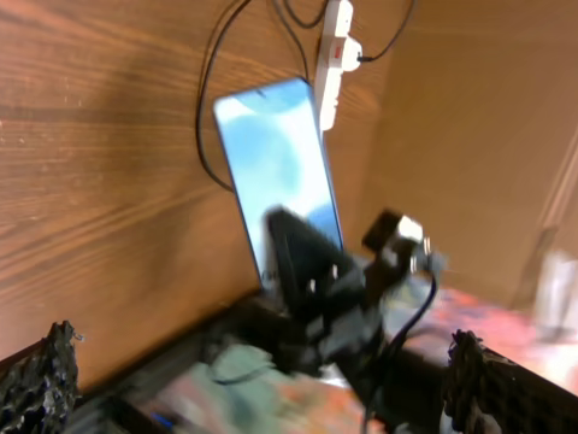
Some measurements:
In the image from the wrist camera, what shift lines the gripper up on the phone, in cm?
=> The offset is 0.1 cm to the right and 0.5 cm up.
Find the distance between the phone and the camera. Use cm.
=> That's 30.3 cm.
